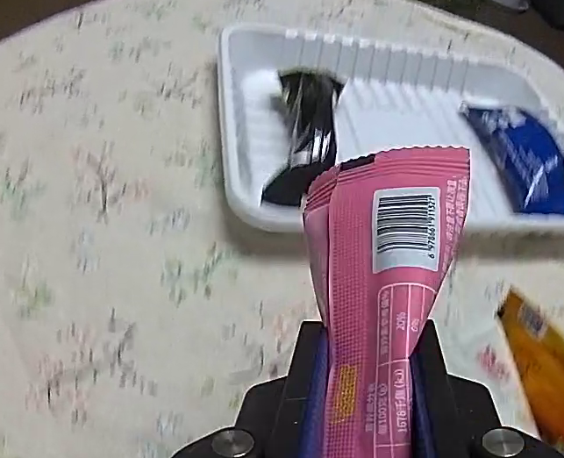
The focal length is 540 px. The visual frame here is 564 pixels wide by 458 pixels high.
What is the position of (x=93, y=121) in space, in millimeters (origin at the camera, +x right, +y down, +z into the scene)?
(-132, -72, 354)

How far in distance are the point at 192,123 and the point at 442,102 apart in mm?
228

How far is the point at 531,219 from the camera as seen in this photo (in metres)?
0.335

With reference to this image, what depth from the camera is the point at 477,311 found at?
310 mm

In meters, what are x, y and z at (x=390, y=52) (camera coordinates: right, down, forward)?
(0.093, -0.155, 0.450)

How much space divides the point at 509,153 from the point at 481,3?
1.925 meters

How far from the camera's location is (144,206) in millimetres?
315

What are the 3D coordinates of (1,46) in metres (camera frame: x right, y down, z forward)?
(-0.240, -0.147, 0.391)

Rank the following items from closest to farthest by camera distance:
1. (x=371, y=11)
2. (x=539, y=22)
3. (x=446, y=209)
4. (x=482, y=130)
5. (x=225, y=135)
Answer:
1. (x=446, y=209)
2. (x=225, y=135)
3. (x=482, y=130)
4. (x=371, y=11)
5. (x=539, y=22)

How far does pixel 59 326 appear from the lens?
9.89 inches

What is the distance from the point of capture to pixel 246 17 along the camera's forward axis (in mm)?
493

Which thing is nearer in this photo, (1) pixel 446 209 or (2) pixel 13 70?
(1) pixel 446 209

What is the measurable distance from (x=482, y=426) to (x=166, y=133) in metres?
0.316

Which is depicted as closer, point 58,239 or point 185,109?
point 58,239

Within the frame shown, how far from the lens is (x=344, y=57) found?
447 millimetres

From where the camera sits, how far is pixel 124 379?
0.797ft

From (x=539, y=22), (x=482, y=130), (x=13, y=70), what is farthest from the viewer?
(x=539, y=22)

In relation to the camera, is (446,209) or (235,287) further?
(235,287)

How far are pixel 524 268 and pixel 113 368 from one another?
0.880ft

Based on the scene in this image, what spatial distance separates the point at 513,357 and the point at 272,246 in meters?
0.150

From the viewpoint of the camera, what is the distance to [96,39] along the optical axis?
42.4cm

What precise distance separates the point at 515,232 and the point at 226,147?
0.214m

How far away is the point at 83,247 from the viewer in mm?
285
